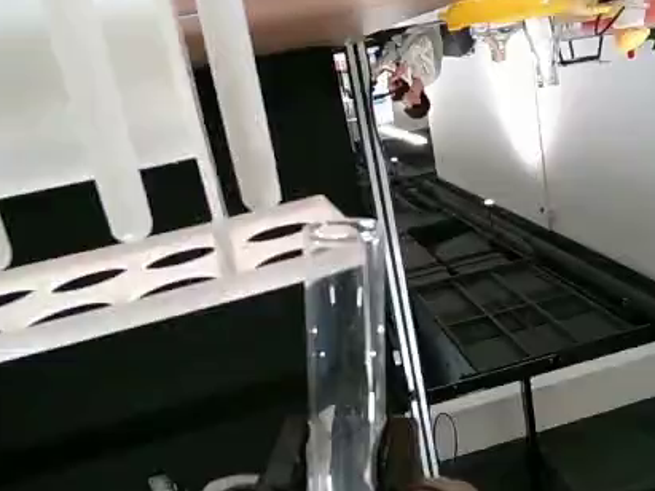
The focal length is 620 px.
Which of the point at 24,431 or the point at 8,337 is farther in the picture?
the point at 24,431

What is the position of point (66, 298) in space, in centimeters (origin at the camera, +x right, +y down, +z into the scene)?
(-7.4, 1.5, 18.2)

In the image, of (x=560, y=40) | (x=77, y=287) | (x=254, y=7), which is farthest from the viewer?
(x=560, y=40)

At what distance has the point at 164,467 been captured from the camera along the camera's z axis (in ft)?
4.965

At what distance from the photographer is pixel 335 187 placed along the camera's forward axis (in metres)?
1.426

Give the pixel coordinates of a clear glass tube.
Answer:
(346, 383)

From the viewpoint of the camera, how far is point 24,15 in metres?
0.161

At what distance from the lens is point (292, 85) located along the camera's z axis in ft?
4.463

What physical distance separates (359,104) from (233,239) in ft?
3.956

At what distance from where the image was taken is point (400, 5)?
2.047ft

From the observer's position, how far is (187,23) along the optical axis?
43.0cm

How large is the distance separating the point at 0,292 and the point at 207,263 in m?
0.065

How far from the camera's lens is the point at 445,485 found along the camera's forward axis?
113 mm

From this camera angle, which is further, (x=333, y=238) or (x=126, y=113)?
(x=126, y=113)

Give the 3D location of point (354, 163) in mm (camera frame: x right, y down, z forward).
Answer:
(64, -188, 1419)

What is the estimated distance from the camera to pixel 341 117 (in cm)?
139.1

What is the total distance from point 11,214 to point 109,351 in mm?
357

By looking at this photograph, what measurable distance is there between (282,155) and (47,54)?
1236 mm
